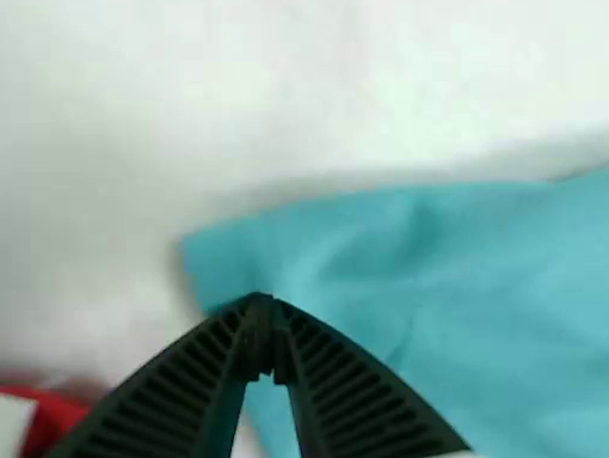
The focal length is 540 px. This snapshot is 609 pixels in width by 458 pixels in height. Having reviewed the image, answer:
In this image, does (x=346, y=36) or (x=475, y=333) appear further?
(x=475, y=333)

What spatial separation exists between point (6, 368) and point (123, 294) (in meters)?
0.04

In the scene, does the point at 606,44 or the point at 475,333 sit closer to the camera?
the point at 606,44

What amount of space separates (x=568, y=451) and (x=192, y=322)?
115 mm

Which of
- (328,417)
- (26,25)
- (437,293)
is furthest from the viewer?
(437,293)

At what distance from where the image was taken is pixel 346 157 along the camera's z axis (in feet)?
0.42

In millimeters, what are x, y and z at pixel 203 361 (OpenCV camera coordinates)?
(-20, 26, 106)

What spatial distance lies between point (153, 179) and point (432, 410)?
0.267ft

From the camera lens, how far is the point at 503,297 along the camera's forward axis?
140 millimetres

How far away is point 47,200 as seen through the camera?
0.431 ft

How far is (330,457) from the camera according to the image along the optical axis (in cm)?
8.2

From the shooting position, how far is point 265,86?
0.397 ft

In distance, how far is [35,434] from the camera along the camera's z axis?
0.14m

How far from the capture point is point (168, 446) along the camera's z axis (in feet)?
0.27

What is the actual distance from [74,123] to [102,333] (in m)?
0.06

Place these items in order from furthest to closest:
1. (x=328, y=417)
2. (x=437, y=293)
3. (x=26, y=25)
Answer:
(x=437, y=293) → (x=26, y=25) → (x=328, y=417)

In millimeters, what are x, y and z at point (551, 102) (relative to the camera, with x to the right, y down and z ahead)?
(55, -28, 123)

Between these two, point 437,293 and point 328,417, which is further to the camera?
point 437,293

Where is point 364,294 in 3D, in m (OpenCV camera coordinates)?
(0.015, 0.017, 0.137)

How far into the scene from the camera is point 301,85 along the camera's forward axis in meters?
0.12

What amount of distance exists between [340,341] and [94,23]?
0.277ft

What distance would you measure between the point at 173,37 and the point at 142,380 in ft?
0.23

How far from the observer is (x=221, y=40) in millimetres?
117
